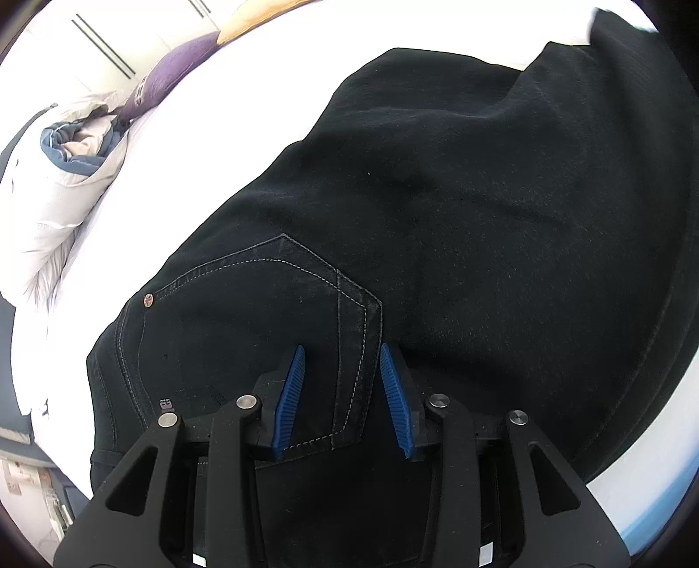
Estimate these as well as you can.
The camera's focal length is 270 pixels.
the point at (165, 295) depth estimate:
0.155 m.
the point at (115, 338)/the point at (451, 345) closer to camera:
The point at (451, 345).
which farther the point at (217, 225) vs the point at (532, 158):
The point at (217, 225).
sensor-to-point at (208, 379) distance:
0.131 m.
range the point at (451, 345) to the point at (208, 379):
0.127 m.
spatial distance the point at (343, 216) to the point at (532, 158):
0.111 m.
range to the point at (343, 216):
0.138 m.
